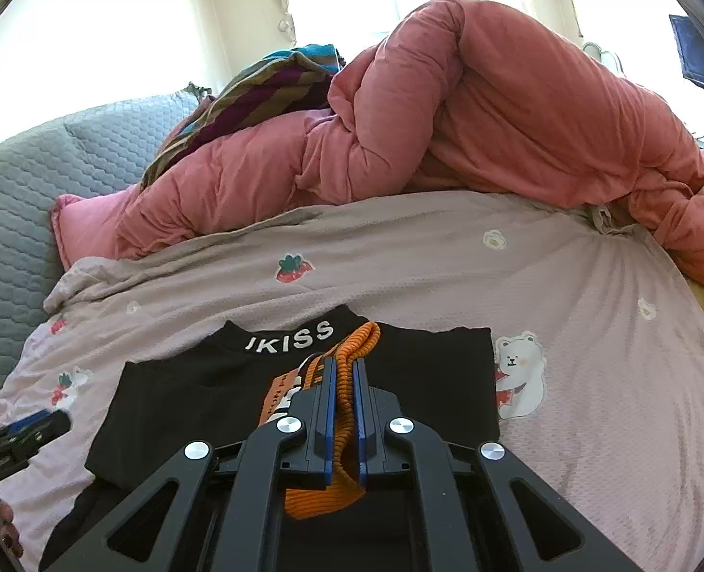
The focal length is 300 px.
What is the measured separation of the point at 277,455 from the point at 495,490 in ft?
0.179

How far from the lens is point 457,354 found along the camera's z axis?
23.6 cm

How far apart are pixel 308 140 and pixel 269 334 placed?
0.333 meters

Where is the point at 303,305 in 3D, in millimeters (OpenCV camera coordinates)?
(-55, 22, 335)

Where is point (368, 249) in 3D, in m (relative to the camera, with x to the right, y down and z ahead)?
(0.023, -0.051, 0.413)

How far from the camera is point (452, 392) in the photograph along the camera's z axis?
0.686 feet

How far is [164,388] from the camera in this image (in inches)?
9.85

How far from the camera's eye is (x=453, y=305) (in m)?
0.298

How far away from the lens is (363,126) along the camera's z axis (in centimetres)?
40.8

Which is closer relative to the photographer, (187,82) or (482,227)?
(482,227)

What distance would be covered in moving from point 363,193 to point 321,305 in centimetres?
21.6

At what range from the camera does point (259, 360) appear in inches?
10.97

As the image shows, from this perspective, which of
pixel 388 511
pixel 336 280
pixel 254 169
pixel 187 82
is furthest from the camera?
pixel 187 82

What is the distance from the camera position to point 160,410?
8.71 inches

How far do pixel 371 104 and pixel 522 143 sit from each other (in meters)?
0.240

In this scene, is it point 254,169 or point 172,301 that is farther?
point 254,169

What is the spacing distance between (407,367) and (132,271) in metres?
0.571

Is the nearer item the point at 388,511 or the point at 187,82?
the point at 388,511

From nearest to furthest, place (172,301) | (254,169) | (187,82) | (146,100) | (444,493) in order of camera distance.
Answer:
(444,493) → (172,301) → (254,169) → (146,100) → (187,82)

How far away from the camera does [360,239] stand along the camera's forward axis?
0.434 m

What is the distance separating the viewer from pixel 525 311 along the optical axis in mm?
269

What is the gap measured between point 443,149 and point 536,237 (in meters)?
0.225

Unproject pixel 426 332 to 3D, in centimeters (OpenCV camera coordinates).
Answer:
(7.1, 4.4, 27.6)
